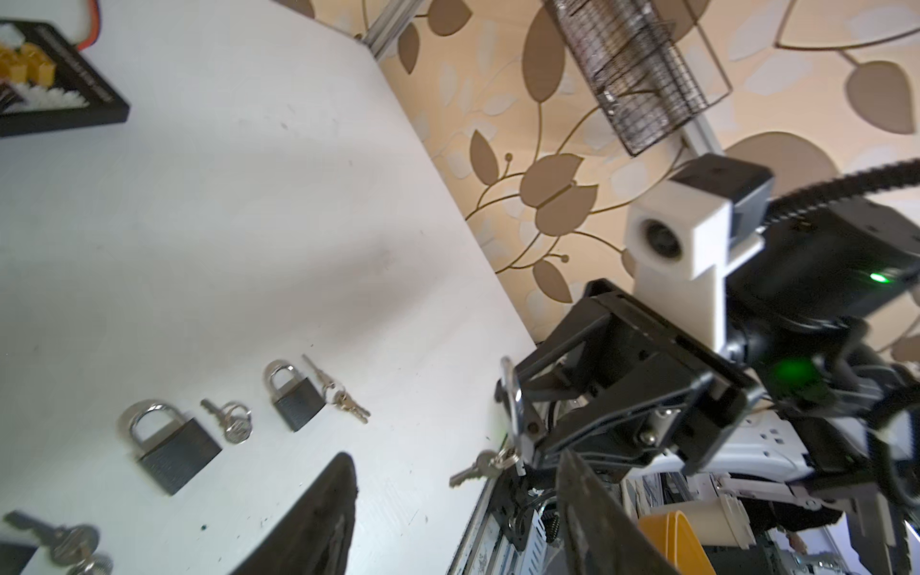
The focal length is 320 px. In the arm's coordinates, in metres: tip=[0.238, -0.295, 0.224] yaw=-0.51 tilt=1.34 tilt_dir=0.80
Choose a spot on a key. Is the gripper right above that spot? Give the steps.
Key: at (343, 402)
Where the gripper would land: (202, 548)
Gap right in the picture ≈ 0.064 m
Gap up in the picture ≈ 0.106 m
Picture right, in the arm's axes = (cos(yaw), sin(yaw)) = (cos(-0.51), sin(-0.51)) = (0.873, -0.488)
Picture up, in the arm's axes = (-sin(yaw), cos(yaw)) = (0.488, 0.873)
Move = gap right * picture right + gap up * picture up = 0.064 * (0.873, -0.488) + 0.106 * (0.488, 0.873) = (0.108, 0.061) m
Goal = tip + move = (0.238, -0.295) + (0.108, 0.061) = (0.346, -0.234) m
Length of the move = sqrt(0.108^2 + 0.061^2) = 0.124 m
Lined up (within 0.02 m)? 0.124 >= 0.02, so no
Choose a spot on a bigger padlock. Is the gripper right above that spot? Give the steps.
Bigger padlock: at (180, 456)
Where the gripper would land: (202, 548)
Gap right in the picture ≈ -0.035 m
Gap up in the picture ≈ 0.039 m
Picture right, in the arm's axes = (cos(yaw), sin(yaw)) = (cos(-0.51), sin(-0.51)) = (0.873, -0.488)
Picture up, in the arm's axes = (-sin(yaw), cos(yaw)) = (0.488, 0.873)
Move = gap right * picture right + gap up * picture up = -0.035 * (0.873, -0.488) + 0.039 * (0.488, 0.873) = (-0.012, 0.051) m
Goal = tip + move = (0.238, -0.295) + (-0.012, 0.051) = (0.226, -0.244) m
Length of the move = sqrt((-0.012)^2 + 0.051^2) = 0.052 m
Lined up (within 0.02 m)? 0.052 >= 0.02, so no
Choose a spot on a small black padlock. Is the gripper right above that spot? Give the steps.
Small black padlock: at (298, 404)
Where the gripper would land: (202, 548)
Gap right in the picture ≈ 0.024 m
Gap up in the picture ≈ 0.089 m
Picture right, in the arm's axes = (cos(yaw), sin(yaw)) = (cos(-0.51), sin(-0.51)) = (0.873, -0.488)
Picture up, in the arm's axes = (-sin(yaw), cos(yaw)) = (0.488, 0.873)
Move = gap right * picture right + gap up * picture up = 0.024 * (0.873, -0.488) + 0.089 * (0.488, 0.873) = (0.064, 0.066) m
Goal = tip + move = (0.238, -0.295) + (0.064, 0.066) = (0.302, -0.229) m
Length of the move = sqrt(0.064^2 + 0.066^2) = 0.092 m
Lined up (within 0.02 m)? 0.092 >= 0.02, so no
